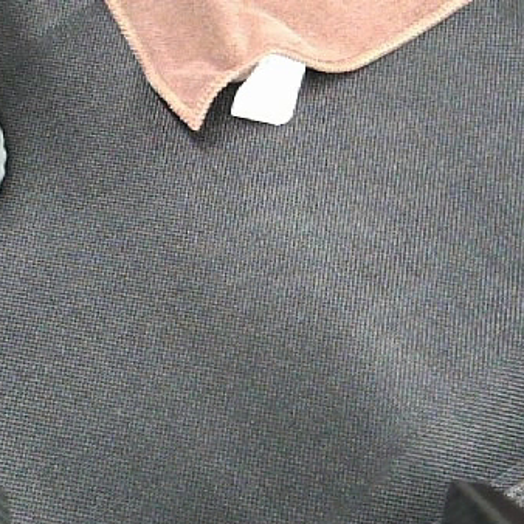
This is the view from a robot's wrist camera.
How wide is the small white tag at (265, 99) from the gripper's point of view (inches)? 1.0 in
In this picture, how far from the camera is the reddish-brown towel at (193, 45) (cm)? 36.2 cm
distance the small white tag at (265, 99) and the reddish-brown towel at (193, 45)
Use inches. 1.9 in
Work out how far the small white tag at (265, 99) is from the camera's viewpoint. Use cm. 34.6 cm
